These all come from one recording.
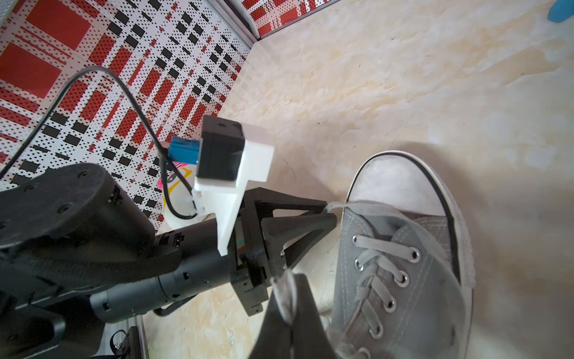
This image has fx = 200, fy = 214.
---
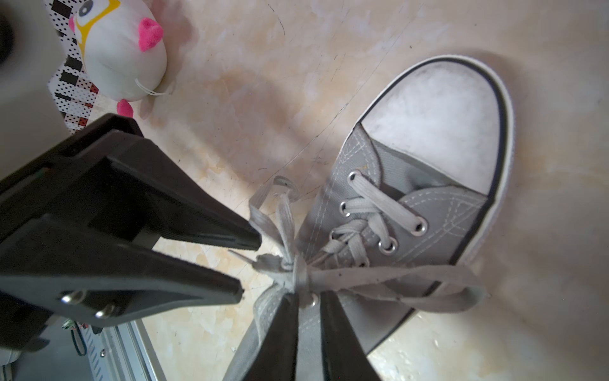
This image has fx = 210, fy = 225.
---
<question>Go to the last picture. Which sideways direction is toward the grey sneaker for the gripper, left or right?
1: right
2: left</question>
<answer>1</answer>
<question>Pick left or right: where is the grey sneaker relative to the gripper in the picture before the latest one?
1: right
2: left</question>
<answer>1</answer>
